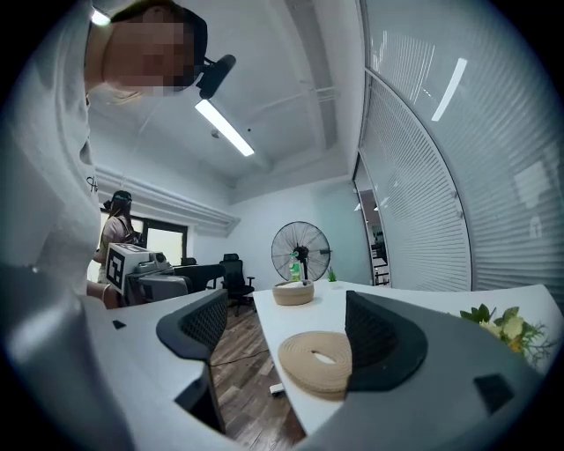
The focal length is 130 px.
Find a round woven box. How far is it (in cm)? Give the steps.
Location: (288, 293)
Opposite edges: (273, 295), (314, 291)
Apparent size = √((314 - 273)² + (295 - 291)²) = 41 px
True size ≈ 19.9 cm
Distance = focal length × true size / apparent size = 130 × 19.9 / 41 = 63.1 cm
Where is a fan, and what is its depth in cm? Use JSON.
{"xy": [298, 237], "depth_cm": 174.8}
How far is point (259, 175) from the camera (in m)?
3.486
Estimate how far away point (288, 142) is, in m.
2.832
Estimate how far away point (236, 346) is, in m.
1.191
